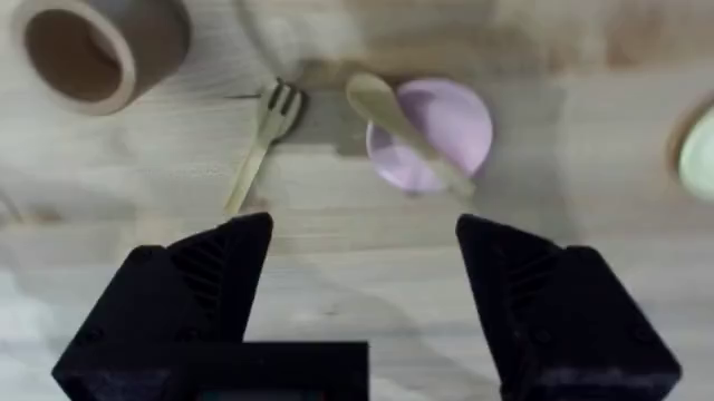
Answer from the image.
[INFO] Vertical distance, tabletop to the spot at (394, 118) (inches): 0.8
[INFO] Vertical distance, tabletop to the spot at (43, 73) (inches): 2.1
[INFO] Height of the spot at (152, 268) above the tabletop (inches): 6.6
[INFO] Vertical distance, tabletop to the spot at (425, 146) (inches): 0.6
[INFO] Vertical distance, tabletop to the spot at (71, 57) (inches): 1.2
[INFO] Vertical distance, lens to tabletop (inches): 9.7
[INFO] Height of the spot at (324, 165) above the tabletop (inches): 0.0
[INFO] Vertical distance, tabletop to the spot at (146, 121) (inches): 0.0
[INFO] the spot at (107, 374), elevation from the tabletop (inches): 7.9
